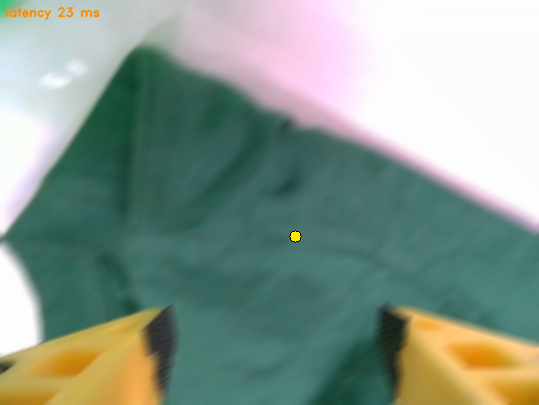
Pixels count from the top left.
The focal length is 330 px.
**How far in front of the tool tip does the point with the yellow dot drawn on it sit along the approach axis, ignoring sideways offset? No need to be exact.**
61 mm

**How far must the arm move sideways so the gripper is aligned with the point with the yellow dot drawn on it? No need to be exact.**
right: 10 mm

